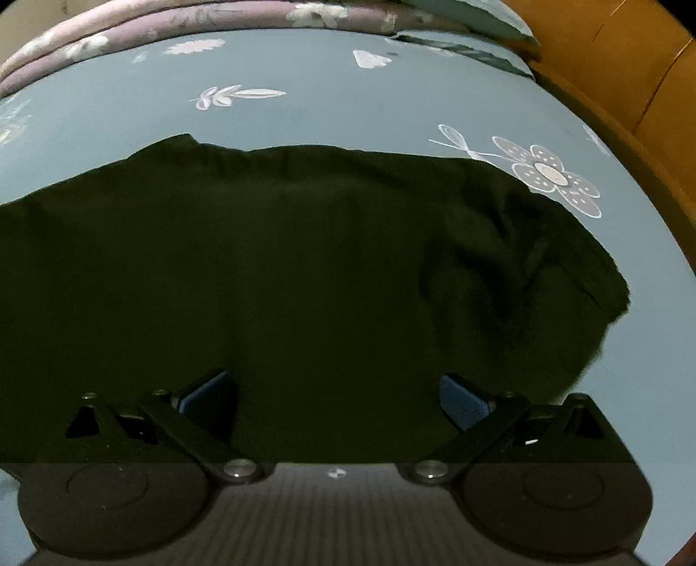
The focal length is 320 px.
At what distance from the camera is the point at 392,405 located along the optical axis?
0.430ft

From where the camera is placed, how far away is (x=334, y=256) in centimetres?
17.8

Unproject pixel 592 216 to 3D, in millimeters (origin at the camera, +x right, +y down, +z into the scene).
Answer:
(291, -95, 277)

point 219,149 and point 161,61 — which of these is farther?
point 161,61

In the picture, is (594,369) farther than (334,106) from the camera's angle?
No

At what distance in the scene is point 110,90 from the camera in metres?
0.367

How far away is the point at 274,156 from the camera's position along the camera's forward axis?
0.213 metres

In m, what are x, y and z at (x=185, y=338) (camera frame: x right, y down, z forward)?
(-0.076, 0.020, 0.148)

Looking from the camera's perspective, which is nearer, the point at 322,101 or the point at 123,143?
the point at 123,143

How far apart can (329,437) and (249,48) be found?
0.677 m

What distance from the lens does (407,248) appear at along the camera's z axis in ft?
0.595

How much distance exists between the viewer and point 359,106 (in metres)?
0.331

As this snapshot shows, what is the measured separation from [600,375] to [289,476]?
223 millimetres

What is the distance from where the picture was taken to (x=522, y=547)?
1.24 inches

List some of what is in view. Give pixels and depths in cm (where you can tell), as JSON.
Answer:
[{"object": "blue bedsheet", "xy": [326, 113], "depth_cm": 30.9}, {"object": "purple floral quilt", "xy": [182, 21]}]

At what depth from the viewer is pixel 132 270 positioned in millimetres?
166

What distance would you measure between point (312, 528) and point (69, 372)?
0.544 feet

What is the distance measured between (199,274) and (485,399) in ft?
0.501
